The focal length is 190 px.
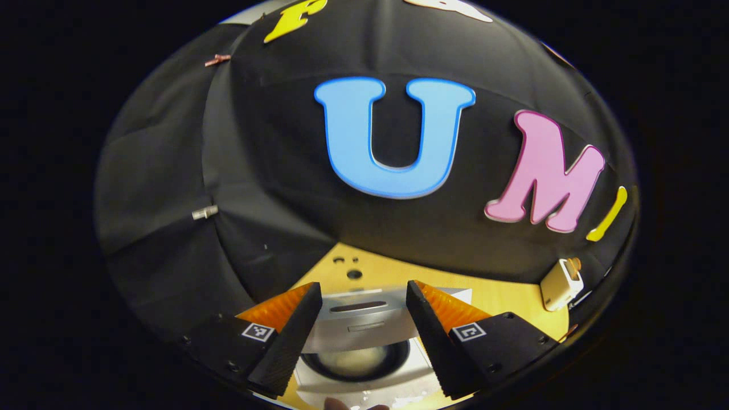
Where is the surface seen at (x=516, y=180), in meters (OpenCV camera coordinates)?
(0.319, -0.069, 0.279)

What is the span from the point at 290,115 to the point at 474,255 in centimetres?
70.4

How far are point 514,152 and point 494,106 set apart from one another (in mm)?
110

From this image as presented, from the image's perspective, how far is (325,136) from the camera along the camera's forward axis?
0.400 meters

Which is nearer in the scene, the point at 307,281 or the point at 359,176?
the point at 359,176

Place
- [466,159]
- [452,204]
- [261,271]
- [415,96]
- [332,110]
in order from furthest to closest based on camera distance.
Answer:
[261,271] → [452,204] → [332,110] → [466,159] → [415,96]

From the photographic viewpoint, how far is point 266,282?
0.714 meters

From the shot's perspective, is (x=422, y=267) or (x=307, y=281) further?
(x=422, y=267)

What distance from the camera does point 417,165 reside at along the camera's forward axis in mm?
362

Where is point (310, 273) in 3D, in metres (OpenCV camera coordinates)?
(-0.191, 0.262, 0.596)

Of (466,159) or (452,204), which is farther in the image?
(452,204)

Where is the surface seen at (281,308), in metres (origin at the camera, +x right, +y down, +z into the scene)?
(-0.056, 0.078, 0.098)

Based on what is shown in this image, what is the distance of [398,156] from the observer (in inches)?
14.44

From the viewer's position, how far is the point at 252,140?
490 mm

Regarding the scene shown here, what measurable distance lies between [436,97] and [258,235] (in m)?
0.795

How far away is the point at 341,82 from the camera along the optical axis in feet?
0.985

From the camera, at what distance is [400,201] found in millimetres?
441

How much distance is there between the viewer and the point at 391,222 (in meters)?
0.507

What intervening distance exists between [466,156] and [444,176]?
70 mm

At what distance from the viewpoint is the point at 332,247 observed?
2.478ft

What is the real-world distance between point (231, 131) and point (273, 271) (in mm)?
697

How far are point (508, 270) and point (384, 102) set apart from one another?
0.705 m

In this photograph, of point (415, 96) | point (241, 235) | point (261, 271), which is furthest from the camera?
point (261, 271)
